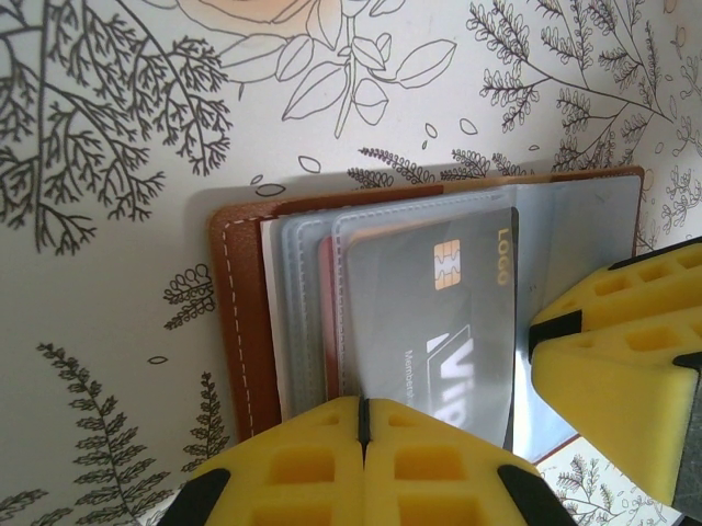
Which half of a non-mirrored copy of this photo contains the part of the brown card holder at [235, 224], right or left? -> left
A puck slides from the brown card holder at [235, 224] horizontally toward the left border of the image. Will it go over the image's central vertical line? -> no
